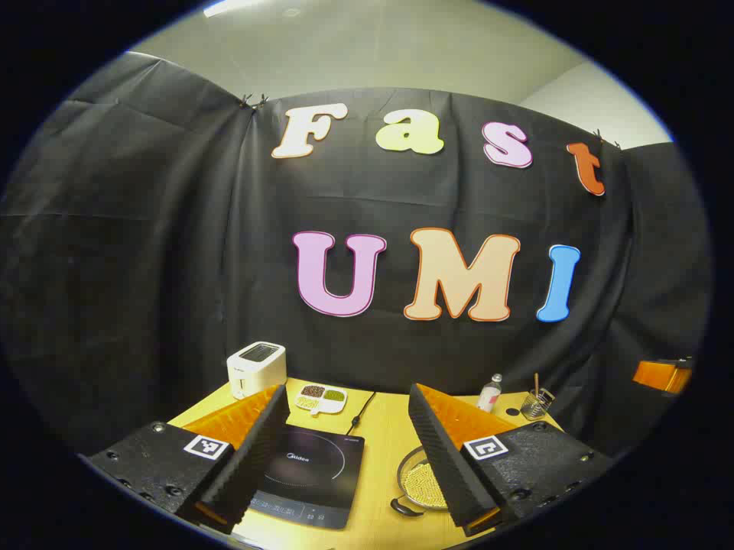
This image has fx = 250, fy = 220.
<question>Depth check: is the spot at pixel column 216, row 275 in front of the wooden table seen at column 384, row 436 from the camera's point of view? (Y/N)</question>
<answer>N</answer>
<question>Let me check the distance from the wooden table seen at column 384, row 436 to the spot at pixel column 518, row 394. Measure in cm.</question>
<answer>about 55.2cm</answer>
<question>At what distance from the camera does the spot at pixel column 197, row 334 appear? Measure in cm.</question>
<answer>about 72.0cm</answer>
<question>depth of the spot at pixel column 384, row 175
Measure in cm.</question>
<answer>about 70.3cm</answer>
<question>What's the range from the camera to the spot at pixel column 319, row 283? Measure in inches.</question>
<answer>about 29.9in</answer>
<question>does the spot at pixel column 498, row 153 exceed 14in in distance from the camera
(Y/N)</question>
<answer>Y</answer>
